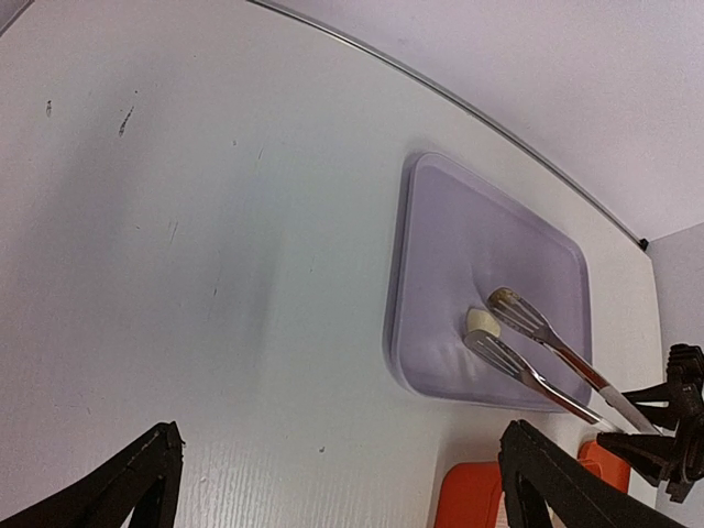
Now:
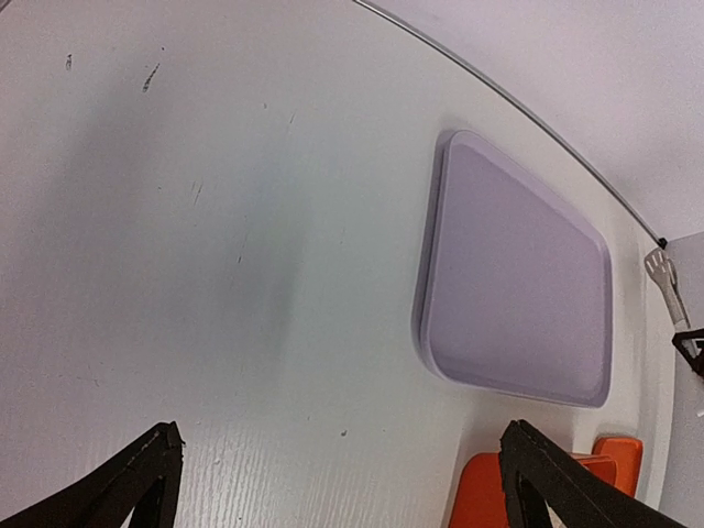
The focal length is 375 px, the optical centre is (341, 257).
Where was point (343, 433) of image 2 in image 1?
[321, 450]
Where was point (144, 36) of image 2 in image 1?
[118, 80]
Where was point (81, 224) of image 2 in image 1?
[68, 264]
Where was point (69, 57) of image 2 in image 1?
[49, 103]
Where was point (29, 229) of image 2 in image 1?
[19, 270]
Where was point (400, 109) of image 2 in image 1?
[366, 136]
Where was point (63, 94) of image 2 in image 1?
[45, 139]
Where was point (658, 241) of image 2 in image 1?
[639, 242]
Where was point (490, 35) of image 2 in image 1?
[455, 55]
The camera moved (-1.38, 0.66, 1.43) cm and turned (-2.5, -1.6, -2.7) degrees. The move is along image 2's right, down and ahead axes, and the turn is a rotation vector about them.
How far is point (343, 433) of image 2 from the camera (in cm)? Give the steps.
In image 1: (321, 450)
Lens distortion: too large to triangulate
Estimated depth ≈ 21.4 cm
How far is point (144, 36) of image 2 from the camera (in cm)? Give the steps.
In image 1: (118, 80)
Lens distortion: too large to triangulate
Estimated depth ≈ 20.9 cm
